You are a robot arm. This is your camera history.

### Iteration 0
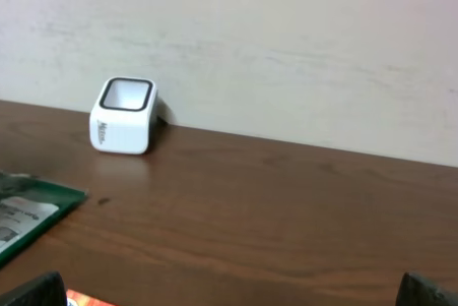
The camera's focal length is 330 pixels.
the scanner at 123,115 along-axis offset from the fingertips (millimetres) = 406
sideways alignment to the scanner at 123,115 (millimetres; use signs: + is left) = 155

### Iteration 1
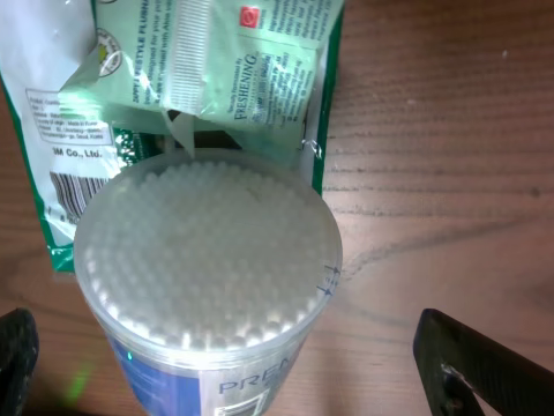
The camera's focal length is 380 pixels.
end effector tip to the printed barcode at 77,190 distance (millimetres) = 109
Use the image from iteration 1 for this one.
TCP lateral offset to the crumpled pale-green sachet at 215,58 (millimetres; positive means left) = 2
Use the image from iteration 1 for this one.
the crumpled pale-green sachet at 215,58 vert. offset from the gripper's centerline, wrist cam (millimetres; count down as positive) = -65
